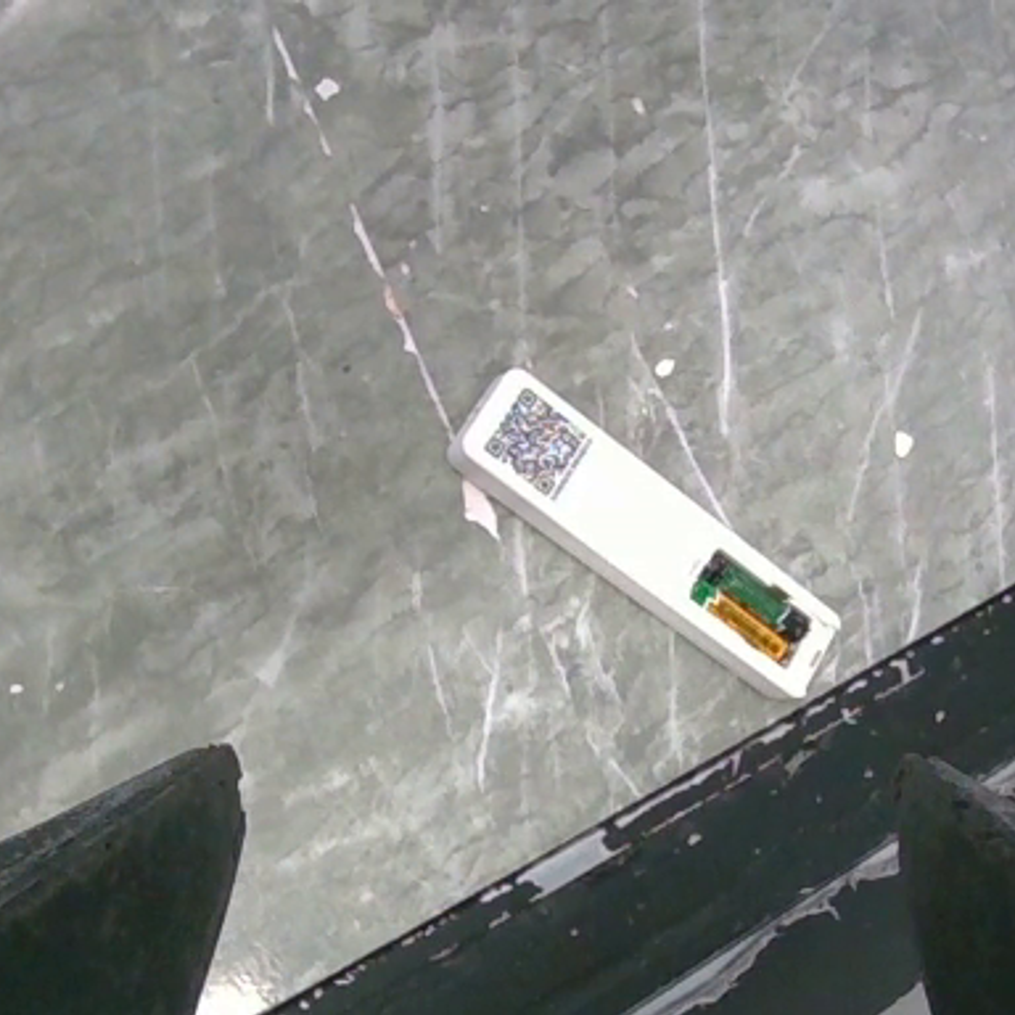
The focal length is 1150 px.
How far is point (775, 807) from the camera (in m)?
0.418
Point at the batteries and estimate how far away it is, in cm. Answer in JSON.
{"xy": [751, 609], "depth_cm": 39.5}
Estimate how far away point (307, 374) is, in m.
0.355
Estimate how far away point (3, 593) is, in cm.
31.8
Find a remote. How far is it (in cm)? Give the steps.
Position in the image: (617, 516)
Edge pixels: (477, 409), (815, 668)
Apparent span = sqrt((815 - 477)^2 + (668 - 409)^2) = 426 px
True span: about 14.8 cm
Distance = focal length * true span / apparent span = 1150 * 14.8 / 426 = 40.0 cm
